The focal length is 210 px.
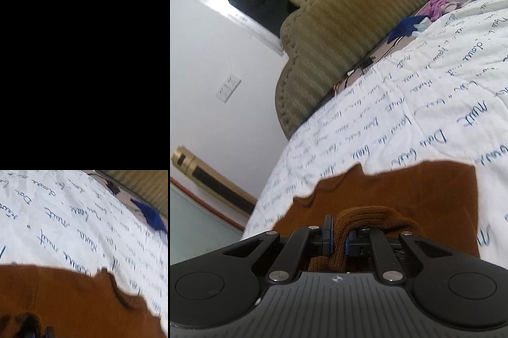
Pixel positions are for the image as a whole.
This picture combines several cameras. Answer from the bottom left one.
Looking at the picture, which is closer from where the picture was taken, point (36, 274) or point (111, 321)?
point (36, 274)

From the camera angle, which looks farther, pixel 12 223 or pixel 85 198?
pixel 85 198

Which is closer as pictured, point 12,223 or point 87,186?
point 12,223

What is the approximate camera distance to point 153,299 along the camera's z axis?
407 millimetres

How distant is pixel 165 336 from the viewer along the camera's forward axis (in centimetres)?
34.1

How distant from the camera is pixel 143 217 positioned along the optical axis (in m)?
1.169

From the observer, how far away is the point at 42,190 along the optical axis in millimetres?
344

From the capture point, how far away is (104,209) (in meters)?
0.513

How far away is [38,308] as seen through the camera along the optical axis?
0.614 feet

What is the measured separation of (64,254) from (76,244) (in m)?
0.038

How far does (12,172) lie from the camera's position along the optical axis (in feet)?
1.115

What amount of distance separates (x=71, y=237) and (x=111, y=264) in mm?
87

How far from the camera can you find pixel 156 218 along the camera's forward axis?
1.172 m

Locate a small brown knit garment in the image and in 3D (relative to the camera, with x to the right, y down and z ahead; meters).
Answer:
(42,295), at (-0.039, 0.040, 0.201)

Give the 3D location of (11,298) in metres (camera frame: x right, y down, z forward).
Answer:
(-0.061, 0.037, 0.169)

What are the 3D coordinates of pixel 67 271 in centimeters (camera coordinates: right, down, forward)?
(-1.9, 2.1, 25.2)

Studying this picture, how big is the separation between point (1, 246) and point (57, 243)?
0.298ft

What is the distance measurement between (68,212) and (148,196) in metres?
1.434
